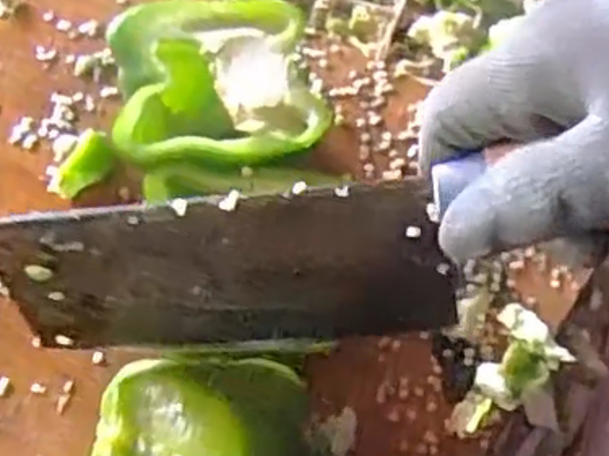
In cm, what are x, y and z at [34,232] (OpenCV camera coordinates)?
(-8.4, 0.2, 30.2)

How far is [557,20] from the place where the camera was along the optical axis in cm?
25.0

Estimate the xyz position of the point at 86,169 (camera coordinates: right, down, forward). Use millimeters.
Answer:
(-102, -27, 452)

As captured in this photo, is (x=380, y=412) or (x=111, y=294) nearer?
(x=111, y=294)

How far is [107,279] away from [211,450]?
0.219 feet

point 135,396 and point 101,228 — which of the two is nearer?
point 101,228

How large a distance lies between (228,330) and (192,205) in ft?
0.21

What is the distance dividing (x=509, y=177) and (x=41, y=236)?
0.15 m

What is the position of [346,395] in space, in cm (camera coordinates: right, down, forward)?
(1.8, 7.0, 39.4)

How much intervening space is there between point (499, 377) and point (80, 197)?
21.0cm

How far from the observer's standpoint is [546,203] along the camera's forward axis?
25.0 cm

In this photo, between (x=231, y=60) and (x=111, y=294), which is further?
(x=231, y=60)

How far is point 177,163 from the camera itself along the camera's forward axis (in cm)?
39.9

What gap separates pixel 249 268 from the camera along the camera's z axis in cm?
31.6

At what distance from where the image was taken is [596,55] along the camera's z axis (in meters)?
0.24

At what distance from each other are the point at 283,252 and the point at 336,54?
19.4 centimetres

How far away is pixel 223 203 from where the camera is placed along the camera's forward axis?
0.29 metres

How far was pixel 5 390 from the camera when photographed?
0.41 m

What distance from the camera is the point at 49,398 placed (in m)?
0.41

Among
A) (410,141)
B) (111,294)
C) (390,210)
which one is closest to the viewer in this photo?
(390,210)

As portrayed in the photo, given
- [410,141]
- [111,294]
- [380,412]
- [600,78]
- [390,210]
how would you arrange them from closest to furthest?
[600,78] → [390,210] → [111,294] → [380,412] → [410,141]

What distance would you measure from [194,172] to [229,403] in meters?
0.12

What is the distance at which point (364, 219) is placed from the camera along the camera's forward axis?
0.30 m
